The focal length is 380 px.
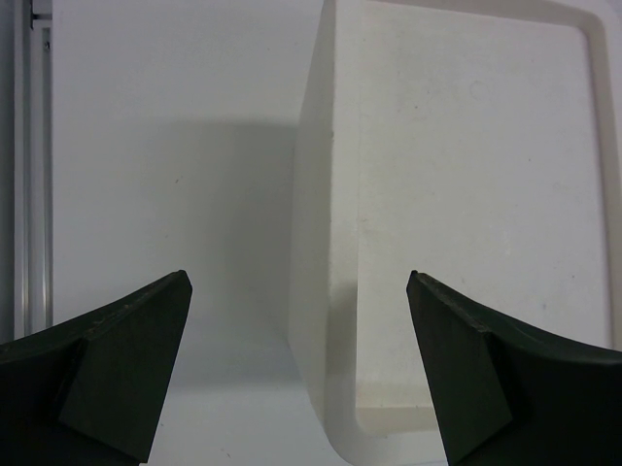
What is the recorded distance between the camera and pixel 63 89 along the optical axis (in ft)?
1.42

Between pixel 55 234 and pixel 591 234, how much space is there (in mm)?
486

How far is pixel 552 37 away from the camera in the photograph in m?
0.24

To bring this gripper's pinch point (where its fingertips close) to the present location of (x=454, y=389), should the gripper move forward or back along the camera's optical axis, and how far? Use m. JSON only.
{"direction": "back", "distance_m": 0.047}

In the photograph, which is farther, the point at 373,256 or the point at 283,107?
the point at 283,107

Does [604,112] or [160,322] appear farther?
[604,112]

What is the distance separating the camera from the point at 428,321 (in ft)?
0.41

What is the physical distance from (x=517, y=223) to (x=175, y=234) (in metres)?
0.34

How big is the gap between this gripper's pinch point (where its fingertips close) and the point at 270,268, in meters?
0.29

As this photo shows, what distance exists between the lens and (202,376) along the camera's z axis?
407mm

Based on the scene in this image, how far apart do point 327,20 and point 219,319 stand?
1.045 ft

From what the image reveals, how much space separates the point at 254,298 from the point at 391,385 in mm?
250

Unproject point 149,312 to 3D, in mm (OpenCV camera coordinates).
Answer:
(-50, 24, 114)

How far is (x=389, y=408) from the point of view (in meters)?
0.20

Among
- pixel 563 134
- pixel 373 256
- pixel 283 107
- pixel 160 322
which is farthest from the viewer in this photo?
pixel 283 107

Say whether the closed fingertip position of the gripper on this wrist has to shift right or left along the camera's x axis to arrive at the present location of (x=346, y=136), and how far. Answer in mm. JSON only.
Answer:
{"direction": "right", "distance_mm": 22}

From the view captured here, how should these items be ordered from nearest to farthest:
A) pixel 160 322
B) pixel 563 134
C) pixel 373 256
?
pixel 160 322
pixel 373 256
pixel 563 134

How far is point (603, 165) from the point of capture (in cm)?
23.3

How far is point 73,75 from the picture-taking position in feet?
1.43

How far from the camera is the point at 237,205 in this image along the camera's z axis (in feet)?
1.44

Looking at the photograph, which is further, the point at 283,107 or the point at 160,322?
the point at 283,107

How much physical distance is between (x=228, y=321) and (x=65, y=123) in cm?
29.2

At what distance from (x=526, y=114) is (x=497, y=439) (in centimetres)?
21.5

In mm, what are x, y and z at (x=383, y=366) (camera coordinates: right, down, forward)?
(37, 71, 202)

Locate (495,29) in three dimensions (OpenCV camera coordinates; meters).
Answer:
(0.114, -0.129, 0.239)

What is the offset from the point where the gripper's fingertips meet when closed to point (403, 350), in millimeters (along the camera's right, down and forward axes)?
(55, 45, 55)

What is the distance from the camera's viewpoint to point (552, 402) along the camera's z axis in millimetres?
60
